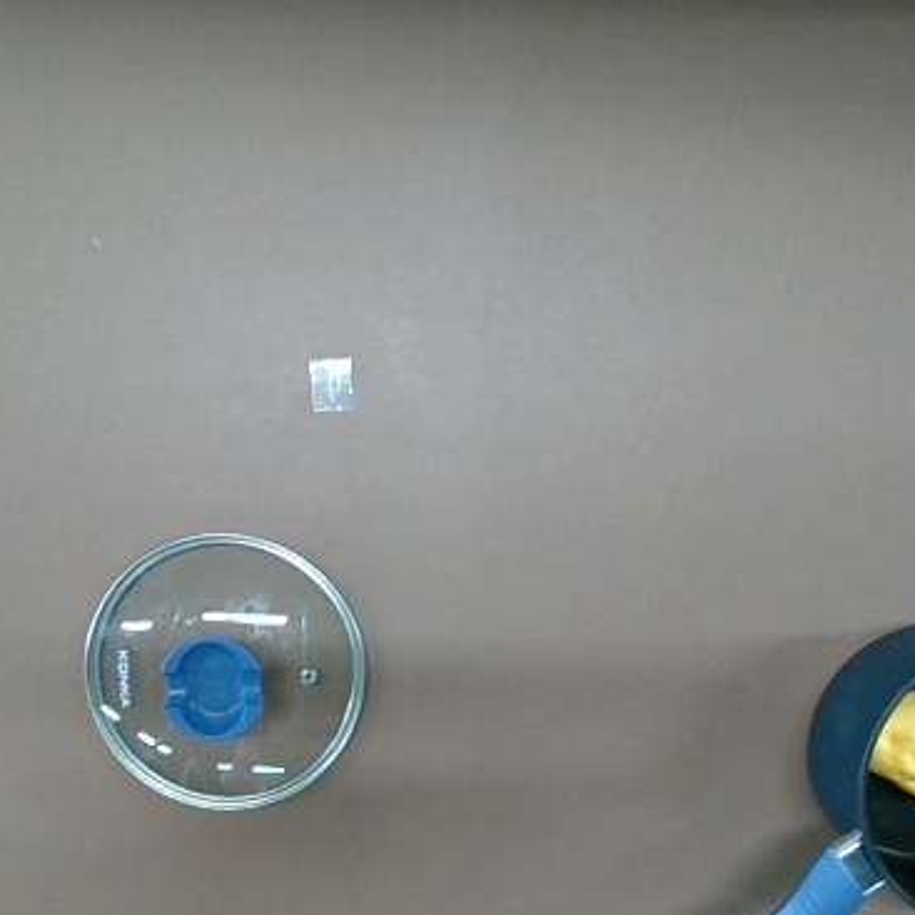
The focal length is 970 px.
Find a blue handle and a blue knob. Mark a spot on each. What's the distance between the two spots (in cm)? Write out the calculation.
Blue handle: at (841, 878), depth ≈ 53.2 cm
Blue knob: at (215, 679), depth ≈ 54.3 cm
Difference across the image ≈ 36.5 cm
Depth difference = 54.3 - 53.2 = 1.1 cm
Total distance = sqrt(difference across the image^2 + depth difference^2) = sqrt(36.5^2 + 1.1^2) = 36.5 cm
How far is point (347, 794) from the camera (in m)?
0.605
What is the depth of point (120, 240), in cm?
56.3
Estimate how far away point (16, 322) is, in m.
0.570
